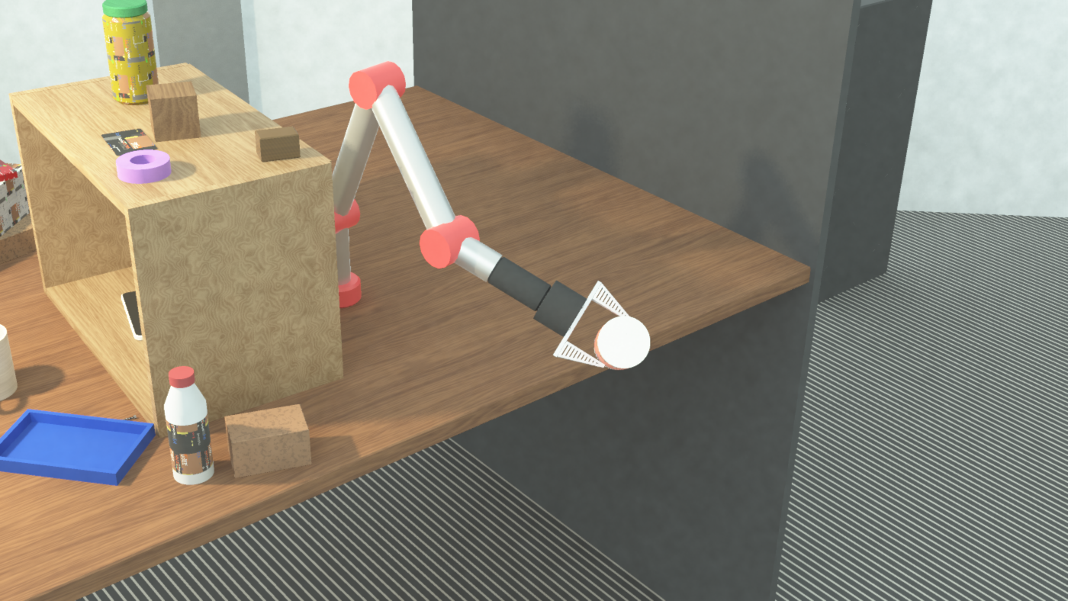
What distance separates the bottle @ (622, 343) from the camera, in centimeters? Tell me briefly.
163 centimeters.
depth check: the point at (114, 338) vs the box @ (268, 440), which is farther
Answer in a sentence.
The point at (114, 338) is farther.
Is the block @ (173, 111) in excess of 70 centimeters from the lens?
Yes.
